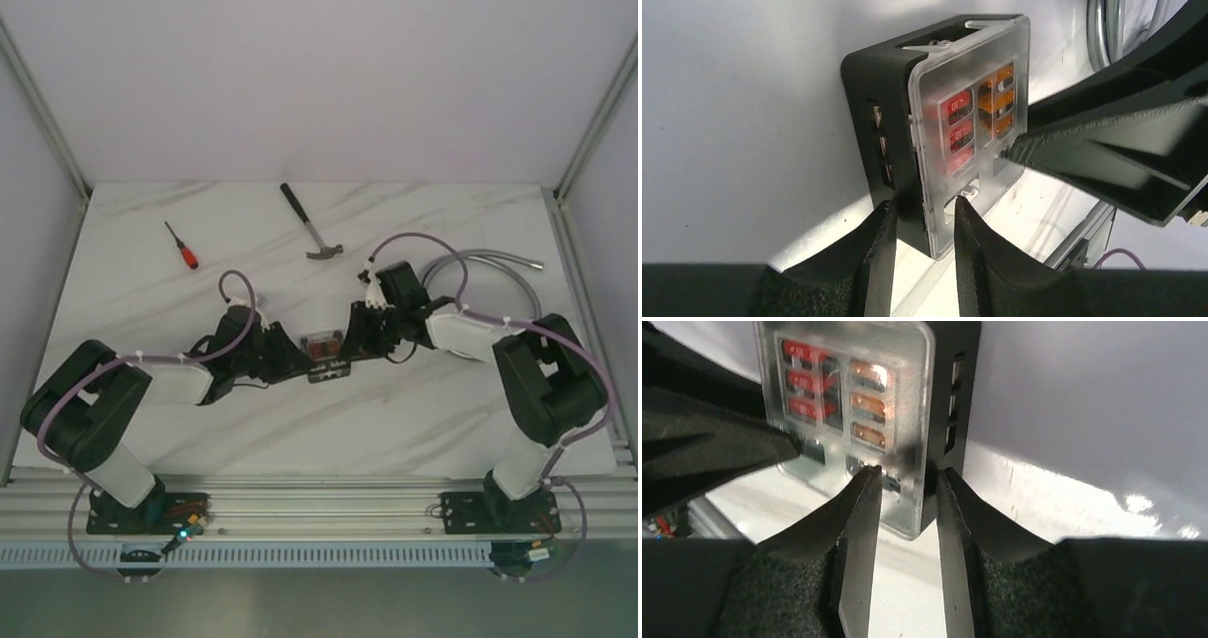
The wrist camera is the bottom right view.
the box near (x=950, y=336) distance along gripper axis (cm)	1.9
left or right the box near (x=950, y=336)	right
